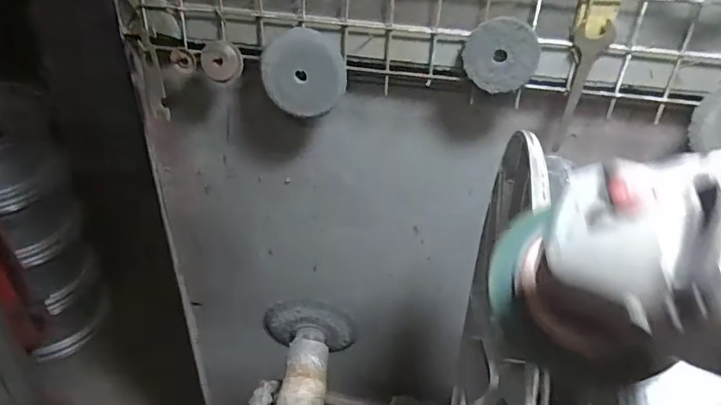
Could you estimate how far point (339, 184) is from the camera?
788mm

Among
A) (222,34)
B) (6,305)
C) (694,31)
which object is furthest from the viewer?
(6,305)

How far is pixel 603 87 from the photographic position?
59.2 centimetres

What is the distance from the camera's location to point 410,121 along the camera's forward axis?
27.35 inches

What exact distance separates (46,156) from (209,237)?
37.93 inches

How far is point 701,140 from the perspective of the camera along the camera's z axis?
588mm

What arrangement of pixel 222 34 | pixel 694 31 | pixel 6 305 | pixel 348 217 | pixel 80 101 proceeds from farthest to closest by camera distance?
pixel 80 101 > pixel 6 305 > pixel 348 217 > pixel 222 34 > pixel 694 31

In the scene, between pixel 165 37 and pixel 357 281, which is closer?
pixel 165 37

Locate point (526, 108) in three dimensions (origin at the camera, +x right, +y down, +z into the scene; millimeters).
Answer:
(212, -121, 666)

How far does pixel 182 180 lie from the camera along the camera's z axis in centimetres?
80.7

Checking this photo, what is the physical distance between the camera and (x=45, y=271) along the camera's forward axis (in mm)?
1389

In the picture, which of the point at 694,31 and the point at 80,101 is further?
the point at 80,101

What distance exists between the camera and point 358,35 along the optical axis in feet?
2.017

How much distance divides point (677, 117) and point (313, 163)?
1.554 ft

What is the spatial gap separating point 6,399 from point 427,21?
4.194 feet

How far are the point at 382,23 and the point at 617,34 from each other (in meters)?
0.257

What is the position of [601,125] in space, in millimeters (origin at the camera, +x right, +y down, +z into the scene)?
(307, -98, 663)

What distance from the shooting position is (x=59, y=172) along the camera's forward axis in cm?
158.8

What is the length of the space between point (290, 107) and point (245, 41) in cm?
9.6

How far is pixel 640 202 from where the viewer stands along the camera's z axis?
0.191 metres

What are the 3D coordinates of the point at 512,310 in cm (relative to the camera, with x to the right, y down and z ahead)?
(7.4, 5.3, 25.4)

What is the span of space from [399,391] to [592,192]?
881 mm

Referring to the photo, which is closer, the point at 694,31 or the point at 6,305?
the point at 694,31
